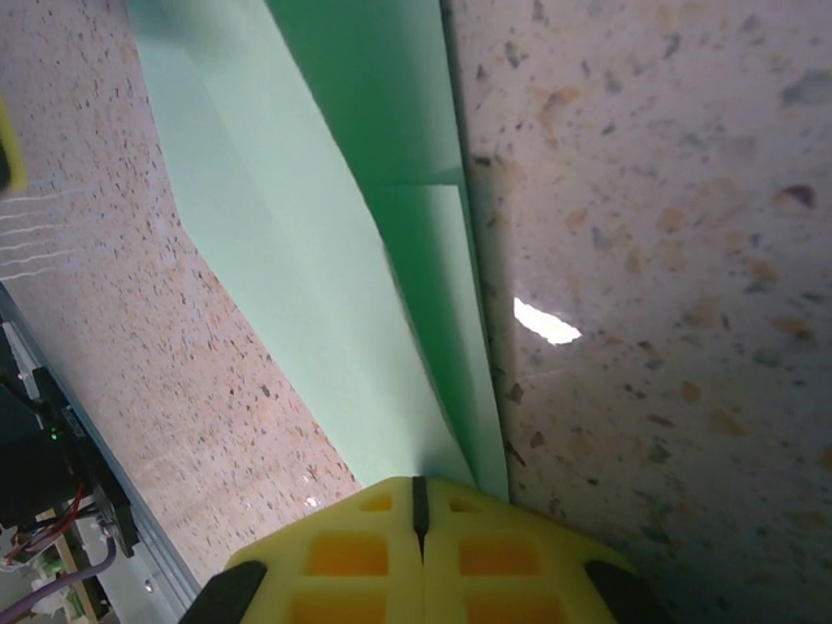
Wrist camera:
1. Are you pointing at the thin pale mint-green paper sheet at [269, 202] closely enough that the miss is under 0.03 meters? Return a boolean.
false
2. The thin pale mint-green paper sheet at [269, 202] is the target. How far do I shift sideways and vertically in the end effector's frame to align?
0.031 meters left, 0.048 meters up.
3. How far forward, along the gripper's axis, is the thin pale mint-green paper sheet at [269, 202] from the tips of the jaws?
0.034 meters.
